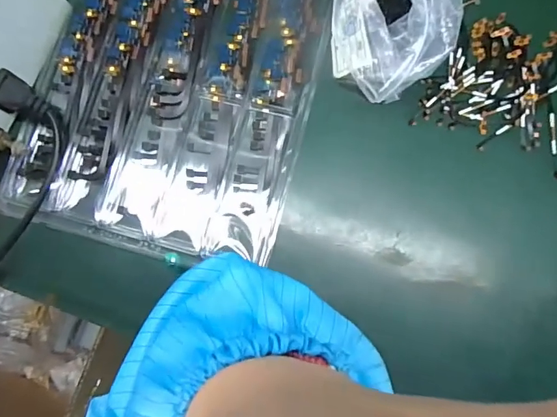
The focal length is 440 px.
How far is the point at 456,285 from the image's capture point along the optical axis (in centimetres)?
34.2

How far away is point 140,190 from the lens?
0.346 m

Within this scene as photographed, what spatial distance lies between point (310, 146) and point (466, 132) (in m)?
0.123

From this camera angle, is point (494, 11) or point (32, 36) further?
point (494, 11)

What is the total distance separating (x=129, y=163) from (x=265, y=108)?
0.391 feet

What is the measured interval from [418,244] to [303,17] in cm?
20.7

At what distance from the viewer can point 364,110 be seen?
1.167 feet

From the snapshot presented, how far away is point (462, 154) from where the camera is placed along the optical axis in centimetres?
35.4

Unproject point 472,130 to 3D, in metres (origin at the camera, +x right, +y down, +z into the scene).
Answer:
(0.152, -0.062, 0.357)

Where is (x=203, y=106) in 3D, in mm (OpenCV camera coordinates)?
(-61, -84, 351)

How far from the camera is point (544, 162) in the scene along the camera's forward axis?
354 millimetres

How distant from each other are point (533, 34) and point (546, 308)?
21.2 centimetres

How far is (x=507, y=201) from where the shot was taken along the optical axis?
0.352m

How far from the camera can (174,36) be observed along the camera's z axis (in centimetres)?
35.7

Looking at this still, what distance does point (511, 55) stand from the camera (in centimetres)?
36.0

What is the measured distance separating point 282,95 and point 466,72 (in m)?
0.147

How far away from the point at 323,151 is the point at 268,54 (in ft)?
0.308

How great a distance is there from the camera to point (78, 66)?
345mm

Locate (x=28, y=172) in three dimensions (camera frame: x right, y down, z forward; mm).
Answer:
(-207, -30, 344)
